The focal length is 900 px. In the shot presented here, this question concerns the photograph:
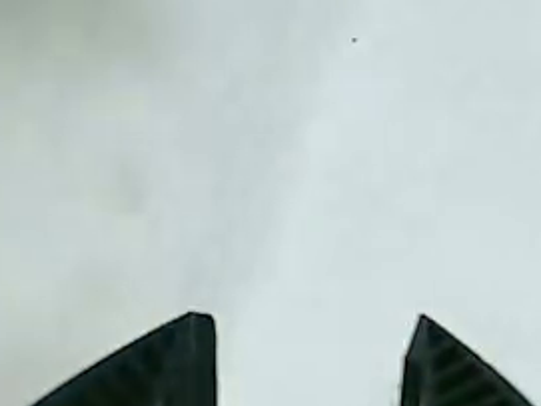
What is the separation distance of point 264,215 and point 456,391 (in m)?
0.09

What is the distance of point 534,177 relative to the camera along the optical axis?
20.3 centimetres

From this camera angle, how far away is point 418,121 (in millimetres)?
195

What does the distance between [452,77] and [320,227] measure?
0.140ft

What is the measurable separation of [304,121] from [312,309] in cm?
4.2

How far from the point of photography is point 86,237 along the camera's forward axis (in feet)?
0.62

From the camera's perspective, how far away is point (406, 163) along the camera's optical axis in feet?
0.65

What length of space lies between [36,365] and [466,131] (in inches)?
4.17

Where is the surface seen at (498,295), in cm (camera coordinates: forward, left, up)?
(20.8, -5.3, -2.1)

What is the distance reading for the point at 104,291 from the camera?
7.53 inches

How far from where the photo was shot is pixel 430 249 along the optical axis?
0.20 metres

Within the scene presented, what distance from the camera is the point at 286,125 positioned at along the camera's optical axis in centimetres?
19.0

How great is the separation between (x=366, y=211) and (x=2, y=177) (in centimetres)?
7.7

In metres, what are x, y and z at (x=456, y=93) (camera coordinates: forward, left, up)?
(0.195, -0.040, 0.024)

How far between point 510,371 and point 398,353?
0.094ft

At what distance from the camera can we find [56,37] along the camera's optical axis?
17.8cm

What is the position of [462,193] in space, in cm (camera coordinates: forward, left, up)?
(20.0, -4.3, 0.2)

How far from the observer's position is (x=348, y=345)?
8.04 inches
